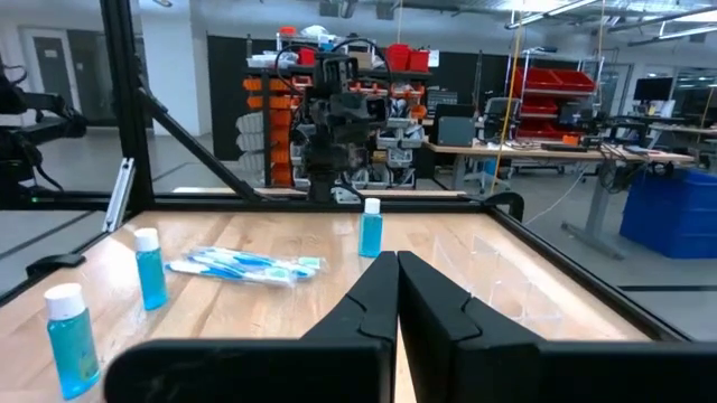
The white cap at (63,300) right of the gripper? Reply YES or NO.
NO.
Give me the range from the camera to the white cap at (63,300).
28.3 centimetres.
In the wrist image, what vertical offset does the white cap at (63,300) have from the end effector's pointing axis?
11.6 centimetres down.
